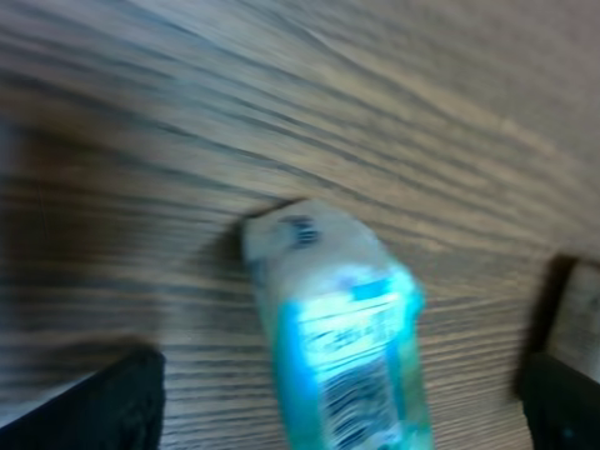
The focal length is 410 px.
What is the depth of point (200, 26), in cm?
9.4
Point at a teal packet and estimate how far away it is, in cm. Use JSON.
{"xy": [339, 295], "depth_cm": 7.3}
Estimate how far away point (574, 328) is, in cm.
18.0
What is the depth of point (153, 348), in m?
0.10
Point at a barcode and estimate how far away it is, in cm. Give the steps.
Location: (359, 400)
Endpoints: (326, 412), (392, 399)
Size in the image = sqrt((392 - 326)**2 + (412 - 399)**2) = 67 px
Real size ~ 1.3 cm
Depth = focal length * real size / size in the image = 410 * 1.3 / 67 = 8.0 cm
